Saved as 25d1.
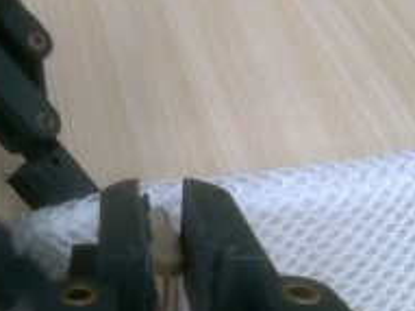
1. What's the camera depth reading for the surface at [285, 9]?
roughly 20.5 centimetres
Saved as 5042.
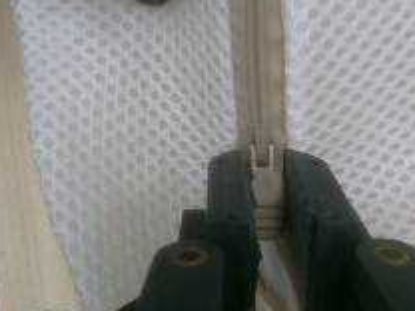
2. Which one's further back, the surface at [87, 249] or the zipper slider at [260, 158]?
the surface at [87, 249]
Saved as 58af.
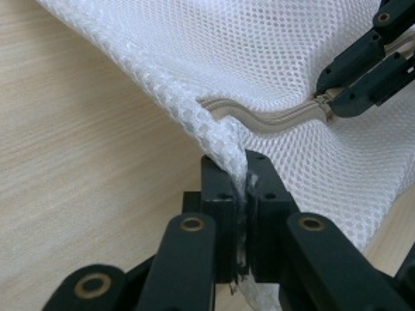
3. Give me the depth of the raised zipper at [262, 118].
roughly 14.2 centimetres
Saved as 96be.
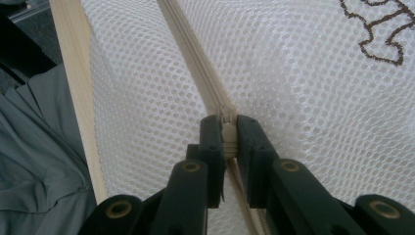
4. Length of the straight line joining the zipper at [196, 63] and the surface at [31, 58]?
roughly 39.3 centimetres
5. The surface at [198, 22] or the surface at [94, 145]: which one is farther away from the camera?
the surface at [94, 145]
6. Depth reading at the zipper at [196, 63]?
roughly 11.3 centimetres
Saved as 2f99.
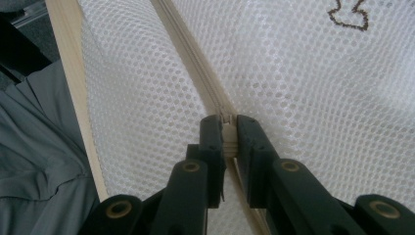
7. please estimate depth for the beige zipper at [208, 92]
roughly 10.5 centimetres
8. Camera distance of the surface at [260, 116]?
roughly 9.9 centimetres
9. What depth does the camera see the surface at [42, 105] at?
roughly 24.7 centimetres
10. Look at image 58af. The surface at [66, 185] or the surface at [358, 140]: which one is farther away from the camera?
the surface at [358, 140]
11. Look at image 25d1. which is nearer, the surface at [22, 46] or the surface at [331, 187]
the surface at [22, 46]
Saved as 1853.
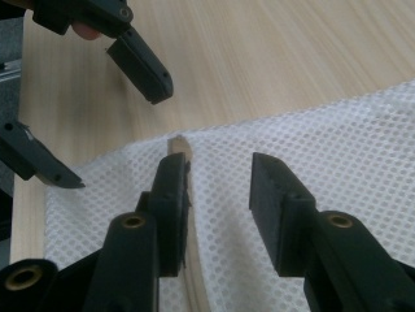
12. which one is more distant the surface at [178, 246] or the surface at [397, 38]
the surface at [397, 38]
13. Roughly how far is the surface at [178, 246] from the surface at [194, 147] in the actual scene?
roughly 9.2 centimetres
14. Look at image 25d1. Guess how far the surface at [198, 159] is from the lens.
roughly 17.5 centimetres
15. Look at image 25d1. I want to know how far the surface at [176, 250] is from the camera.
roughly 9.1 centimetres
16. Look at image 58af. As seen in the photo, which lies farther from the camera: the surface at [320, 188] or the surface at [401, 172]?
the surface at [401, 172]
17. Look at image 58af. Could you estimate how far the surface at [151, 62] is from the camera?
roughly 10.9 centimetres
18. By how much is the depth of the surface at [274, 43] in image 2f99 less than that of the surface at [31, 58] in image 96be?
24.3 centimetres
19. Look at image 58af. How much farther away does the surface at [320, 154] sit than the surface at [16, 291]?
roughly 5.7 centimetres
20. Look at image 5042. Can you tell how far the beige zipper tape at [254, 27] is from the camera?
roughly 10.4 centimetres
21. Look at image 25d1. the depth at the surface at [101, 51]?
roughly 19.6 centimetres
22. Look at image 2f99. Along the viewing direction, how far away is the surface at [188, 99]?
roughly 10.2 centimetres
